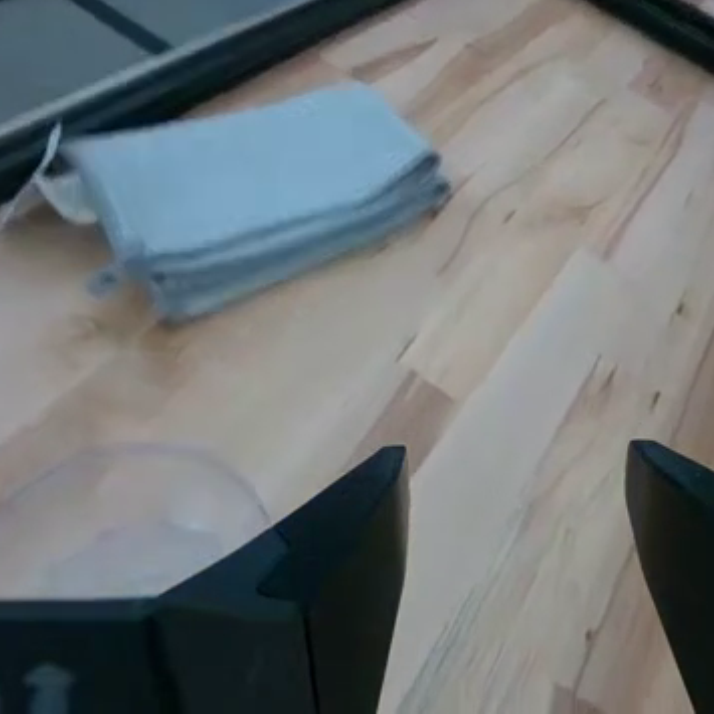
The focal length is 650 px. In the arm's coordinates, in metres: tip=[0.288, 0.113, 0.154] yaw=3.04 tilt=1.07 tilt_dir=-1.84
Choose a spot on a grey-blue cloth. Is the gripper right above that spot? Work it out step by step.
Grey-blue cloth: at (236, 198)
Going straight down, the gripper lands at: (350, 693)
Gap right in the picture: about -0.084 m
Gap up in the picture: about 0.208 m
Picture right, in the arm's axes = (cos(yaw), sin(yaw)) = (cos(3.04), sin(3.04)) = (-0.995, 0.101)
Picture up, in the arm's axes = (-sin(yaw), cos(yaw)) = (-0.101, -0.995)
Move = gap right * picture right + gap up * picture up = -0.084 * (-0.995, 0.101) + 0.208 * (-0.101, -0.995) = (0.063, -0.215) m
Goal = tip + move = (0.288, 0.113) + (0.063, -0.215) = (0.351, -0.102) m
Length of the move = sqrt(0.063^2 + (-0.215)^2) = 0.224 m
Lined up (within 0.02 m)? 0.224 >= 0.02, so no
